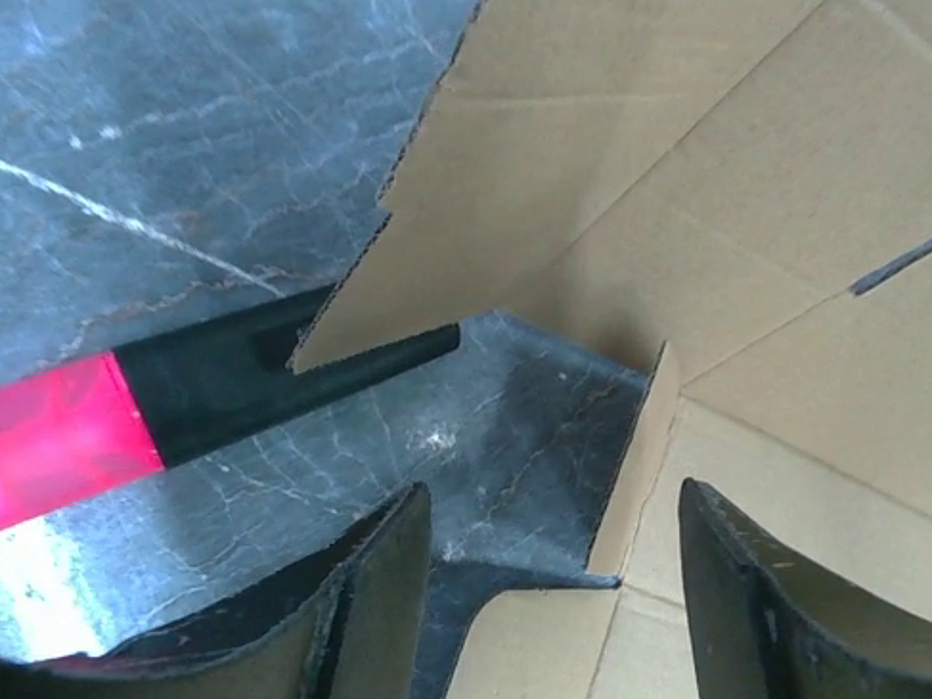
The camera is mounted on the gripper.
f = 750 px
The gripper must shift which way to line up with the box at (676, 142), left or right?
right
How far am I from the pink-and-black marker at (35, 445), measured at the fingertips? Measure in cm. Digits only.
10.0
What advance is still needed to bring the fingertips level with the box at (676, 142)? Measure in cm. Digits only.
4.9
